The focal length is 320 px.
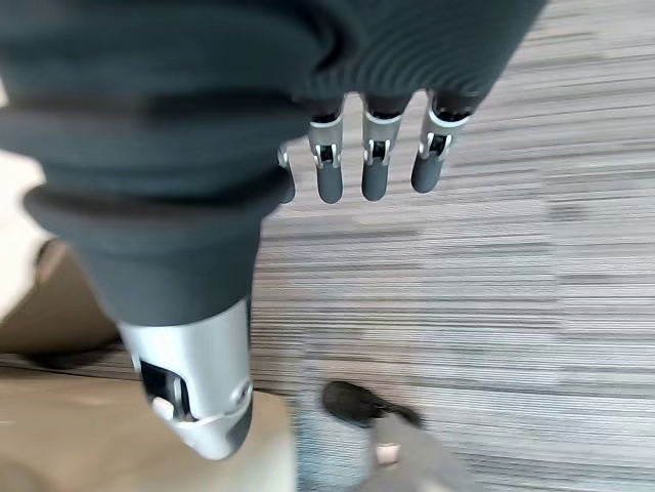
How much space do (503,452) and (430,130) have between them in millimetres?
569

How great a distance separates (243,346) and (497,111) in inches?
28.93

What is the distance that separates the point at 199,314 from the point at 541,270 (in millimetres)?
639

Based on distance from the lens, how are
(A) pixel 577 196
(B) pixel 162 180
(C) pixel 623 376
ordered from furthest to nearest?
(A) pixel 577 196 → (C) pixel 623 376 → (B) pixel 162 180

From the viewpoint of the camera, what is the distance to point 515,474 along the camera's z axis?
0.497m

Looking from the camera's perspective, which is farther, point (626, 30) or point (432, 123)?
point (626, 30)

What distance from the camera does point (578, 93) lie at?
0.600 m

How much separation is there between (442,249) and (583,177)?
10.59 inches

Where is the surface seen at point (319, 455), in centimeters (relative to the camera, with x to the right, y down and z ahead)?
(1.3, 33.6, 56.1)

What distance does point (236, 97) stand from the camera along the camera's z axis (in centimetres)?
4.8

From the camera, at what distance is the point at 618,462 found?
0.471 m

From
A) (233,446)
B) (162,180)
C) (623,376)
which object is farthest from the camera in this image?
(623,376)

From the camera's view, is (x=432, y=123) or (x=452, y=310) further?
(x=452, y=310)

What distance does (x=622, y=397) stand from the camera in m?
0.487

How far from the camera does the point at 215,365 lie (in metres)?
0.066

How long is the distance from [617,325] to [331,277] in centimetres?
46.6

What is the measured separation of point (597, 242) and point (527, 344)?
20.9 cm

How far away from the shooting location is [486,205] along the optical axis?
59.1 centimetres

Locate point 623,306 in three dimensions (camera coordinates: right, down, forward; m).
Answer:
(0.496, 0.072, 0.512)

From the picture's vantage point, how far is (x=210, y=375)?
0.219 feet

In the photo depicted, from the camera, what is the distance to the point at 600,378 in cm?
49.9

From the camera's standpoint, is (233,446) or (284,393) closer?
(233,446)

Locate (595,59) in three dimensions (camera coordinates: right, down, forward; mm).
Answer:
(539, -384, 607)
